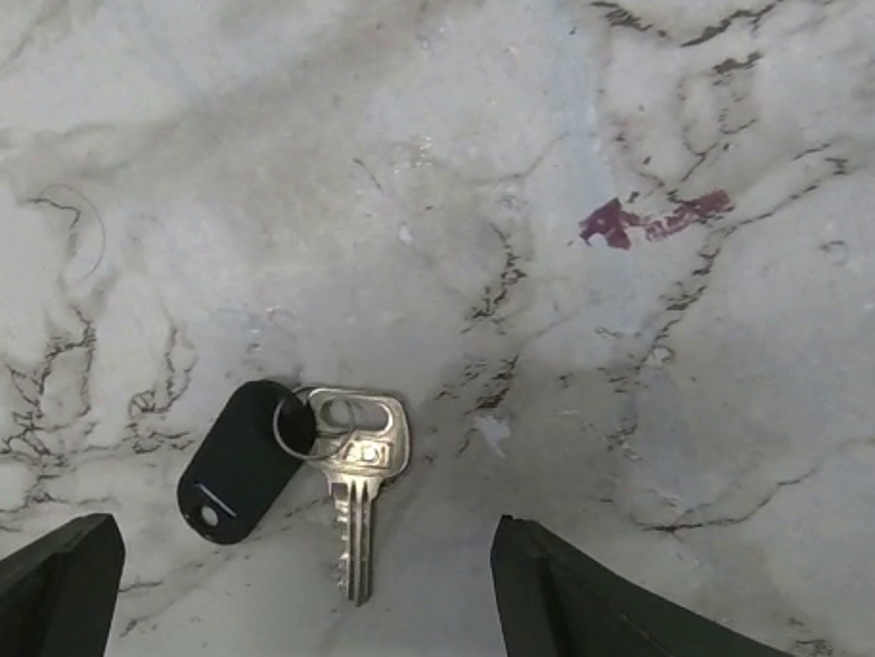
Can you tell me whether the silver key is more than 1.3 cm from the gripper's fingertips in a straight line?
=> yep
Tell me: which way should the gripper move sideways to line up with the black tag, left or right?
=> left
